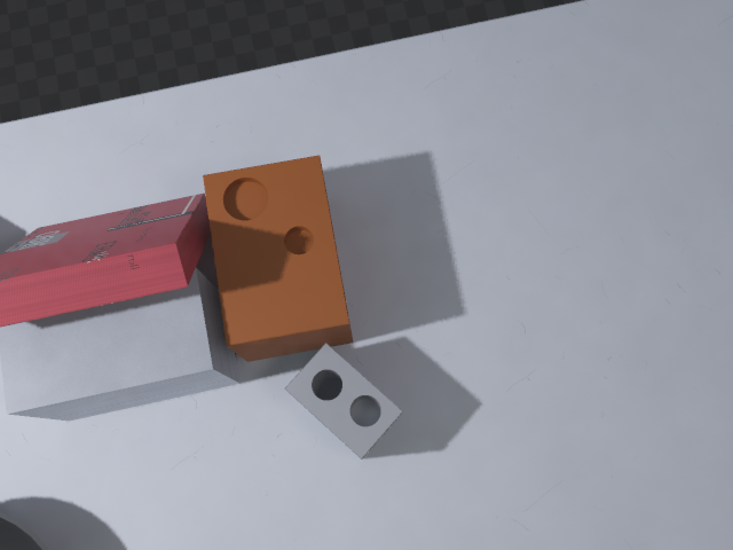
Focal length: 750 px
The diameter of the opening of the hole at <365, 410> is 0.019 m.
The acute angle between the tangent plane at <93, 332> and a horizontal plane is 0 deg.
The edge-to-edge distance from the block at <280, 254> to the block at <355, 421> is 0.005 m.
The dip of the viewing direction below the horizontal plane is 77 deg.
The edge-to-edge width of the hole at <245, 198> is 0.029 m.
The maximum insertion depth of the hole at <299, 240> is 0.009 m.
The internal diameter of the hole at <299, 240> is 0.019 m.
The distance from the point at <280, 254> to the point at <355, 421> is 0.121 m.
